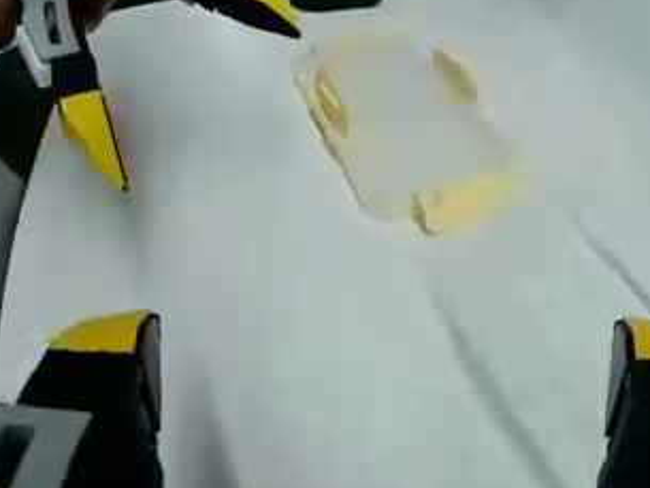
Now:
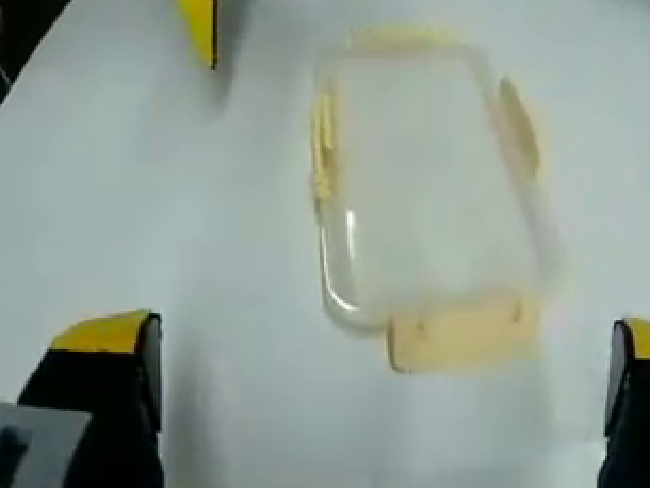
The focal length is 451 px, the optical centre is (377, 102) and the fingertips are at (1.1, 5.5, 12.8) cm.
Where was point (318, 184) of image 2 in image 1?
[331, 138]
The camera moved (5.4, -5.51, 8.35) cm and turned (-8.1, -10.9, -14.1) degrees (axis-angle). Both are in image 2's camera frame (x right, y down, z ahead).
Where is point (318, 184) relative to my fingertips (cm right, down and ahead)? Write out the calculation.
Match in image 1: (331, 138)
Lens distortion: small
Without the rotation = (331, 138) rotated by (8.1, 10.9, 14.1) degrees = (417, 73)
Disparity in y = 73 - 184 = -111 px
Pixels from centre = 73 - 102 = -29 px
Depth = (focal length * move down - pixels from centre * move ahead) / disparity = (451 * (-5.51) - (-29) * 8.35) / (-111) = (-2485.01 - (-242.15)) / (-111) = -2242.86 / (-111) = 20.2 cm
Right of the camera = (x - centre x) * depth / focal length = (318 - 377) * 20.2 / 451 = -2.6 cm
Down from the camera = (y - centre y) * depth / focal length = (184 - 102) * 20.2 / 451 = 3.7 cm
Offset = (right, down, depth) - fingertips = (-2.6, 3.7, 20.2) - (1.1, 5.5, 12.8) = (-3.7, -1.8, 7.4) cm
Would closing now pinch that exact spot? no
